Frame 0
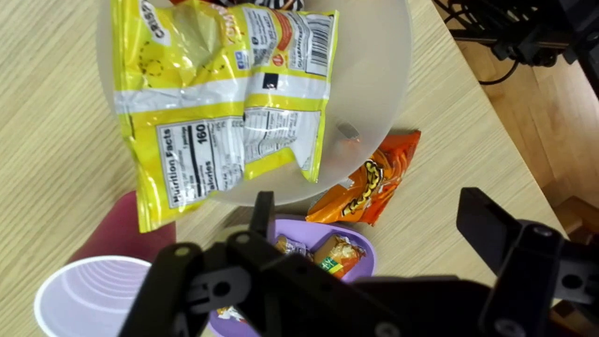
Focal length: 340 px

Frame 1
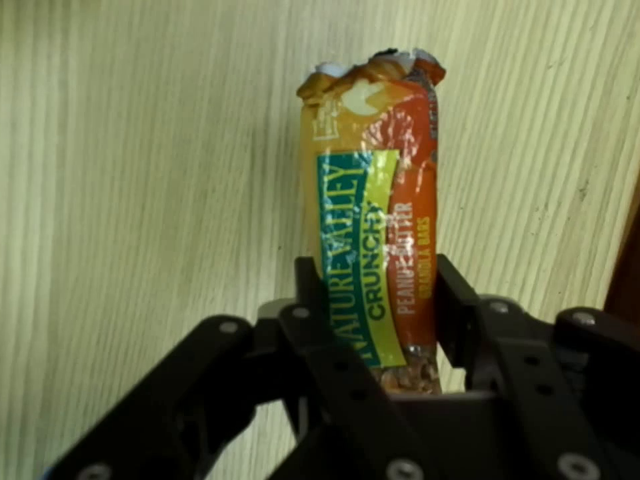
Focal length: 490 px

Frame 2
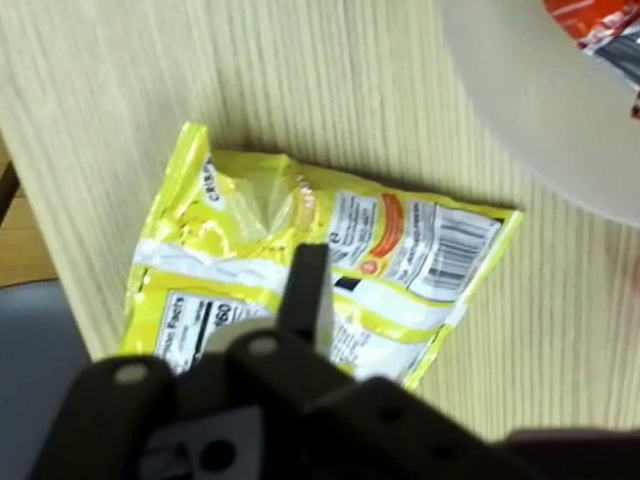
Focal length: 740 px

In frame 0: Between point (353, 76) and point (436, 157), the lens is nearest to point (353, 76).
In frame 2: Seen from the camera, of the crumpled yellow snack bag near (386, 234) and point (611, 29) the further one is the crumpled yellow snack bag near (386, 234).
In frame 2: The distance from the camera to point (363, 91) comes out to 30.9 cm.
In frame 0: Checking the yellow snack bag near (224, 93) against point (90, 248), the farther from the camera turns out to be point (90, 248).
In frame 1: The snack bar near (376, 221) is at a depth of 14.6 cm.
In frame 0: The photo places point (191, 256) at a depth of 10.3 cm.
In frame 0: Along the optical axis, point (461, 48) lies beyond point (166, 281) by 102.0 cm.
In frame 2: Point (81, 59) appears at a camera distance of 30.5 cm.
